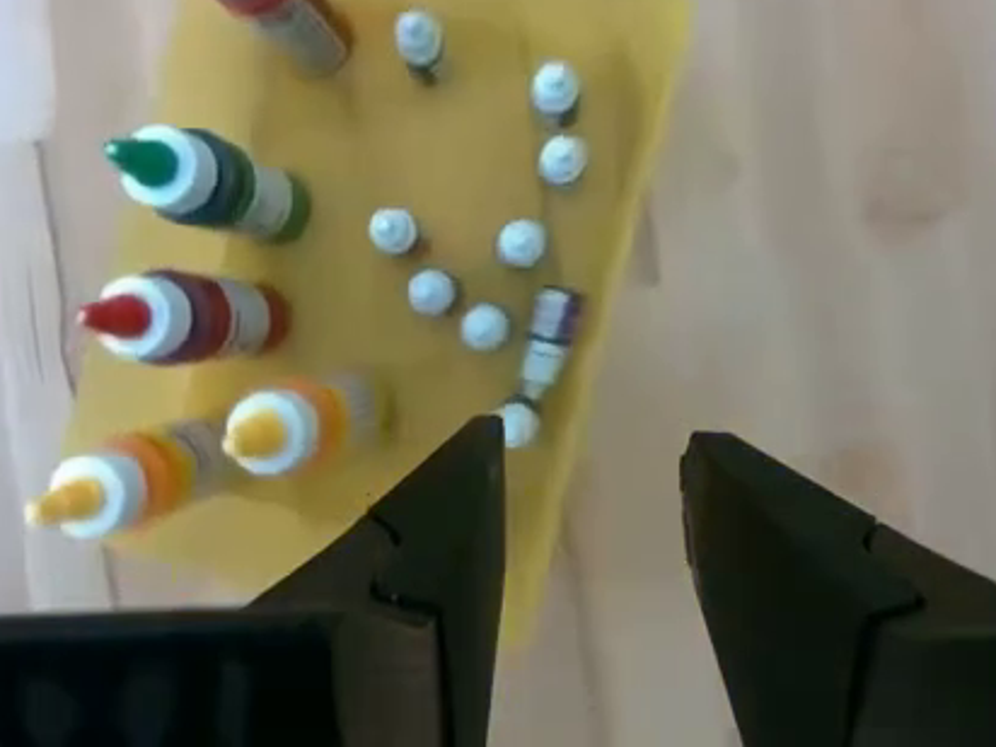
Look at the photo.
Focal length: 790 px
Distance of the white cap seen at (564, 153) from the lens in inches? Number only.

12.0

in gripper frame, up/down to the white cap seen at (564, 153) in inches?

0.5 up

